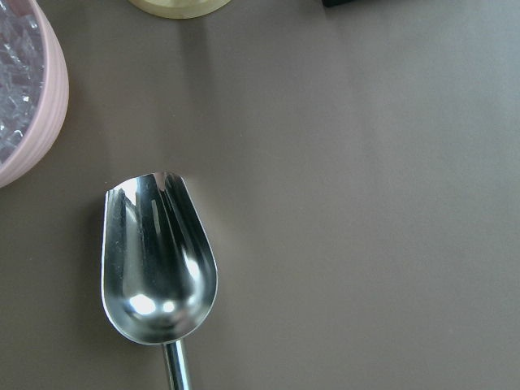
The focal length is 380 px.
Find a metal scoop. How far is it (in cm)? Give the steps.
Location: (159, 267)
Edges: (101, 281), (216, 281)
Apparent size = 216 - 101 = 115 px
True size ≈ 9.7 cm
Depth = focal length × true size / apparent size = 380 × 9.7 / 115 = 32.1 cm
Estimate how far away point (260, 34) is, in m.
0.358
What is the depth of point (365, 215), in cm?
35.2
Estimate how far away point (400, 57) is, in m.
0.357
